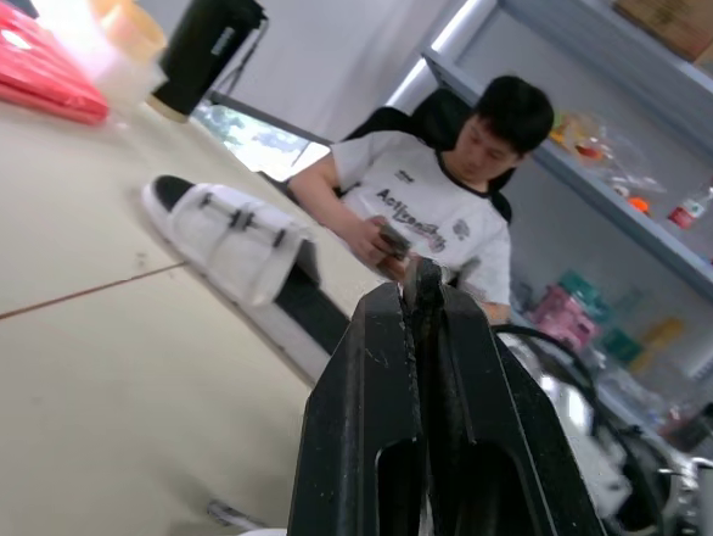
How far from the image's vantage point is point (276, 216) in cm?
36.5

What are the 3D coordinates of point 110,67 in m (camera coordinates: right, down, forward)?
(-0.248, -0.201, 0.475)

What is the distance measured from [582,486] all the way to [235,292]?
329 mm

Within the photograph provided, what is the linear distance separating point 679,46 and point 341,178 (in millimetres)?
957

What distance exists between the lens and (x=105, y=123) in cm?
46.9

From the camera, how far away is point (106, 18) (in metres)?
0.47

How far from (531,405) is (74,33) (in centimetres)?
56.5

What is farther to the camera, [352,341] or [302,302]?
[302,302]

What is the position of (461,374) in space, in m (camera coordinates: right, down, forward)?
(0.015, 0.015, 0.066)

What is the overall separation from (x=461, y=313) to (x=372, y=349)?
0.058ft

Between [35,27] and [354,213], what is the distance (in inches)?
26.75

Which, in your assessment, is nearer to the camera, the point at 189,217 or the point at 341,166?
the point at 189,217

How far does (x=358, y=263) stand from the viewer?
668 millimetres

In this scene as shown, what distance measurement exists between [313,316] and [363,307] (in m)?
0.30

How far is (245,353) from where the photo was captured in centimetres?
33.1

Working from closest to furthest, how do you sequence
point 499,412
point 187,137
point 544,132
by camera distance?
point 499,412 < point 187,137 < point 544,132

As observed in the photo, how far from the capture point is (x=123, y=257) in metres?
0.32

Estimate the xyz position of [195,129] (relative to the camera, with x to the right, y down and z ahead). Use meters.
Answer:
(-0.220, -0.188, 0.648)

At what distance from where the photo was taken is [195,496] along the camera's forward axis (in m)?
0.22

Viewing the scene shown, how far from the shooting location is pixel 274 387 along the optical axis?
32.2cm

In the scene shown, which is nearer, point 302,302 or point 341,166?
point 302,302

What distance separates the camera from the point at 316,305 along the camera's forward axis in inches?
15.73

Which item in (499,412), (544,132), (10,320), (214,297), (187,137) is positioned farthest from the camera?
(544,132)
